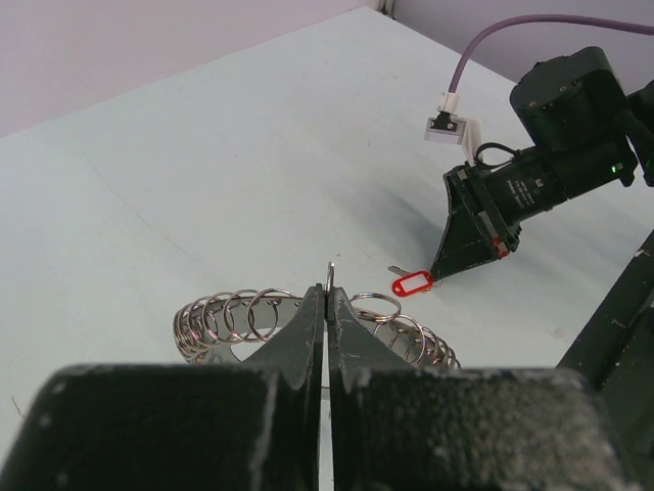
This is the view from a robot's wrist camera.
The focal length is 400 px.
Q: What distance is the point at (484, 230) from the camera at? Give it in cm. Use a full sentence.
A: Along the camera's viewing axis, the point at (484, 230) is 39.2 cm out.
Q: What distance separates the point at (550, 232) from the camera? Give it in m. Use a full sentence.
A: The point at (550, 232) sits 0.521 m from the camera.
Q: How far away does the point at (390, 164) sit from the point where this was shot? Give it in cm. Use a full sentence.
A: Seen from the camera, the point at (390, 164) lies at a depth of 57.2 cm.
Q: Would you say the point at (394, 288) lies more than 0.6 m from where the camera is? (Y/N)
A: N
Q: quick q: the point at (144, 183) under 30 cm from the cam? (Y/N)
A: N
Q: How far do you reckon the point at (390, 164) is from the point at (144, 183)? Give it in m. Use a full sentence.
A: The estimated distance from the point at (144, 183) to the point at (390, 164) is 0.334 m.
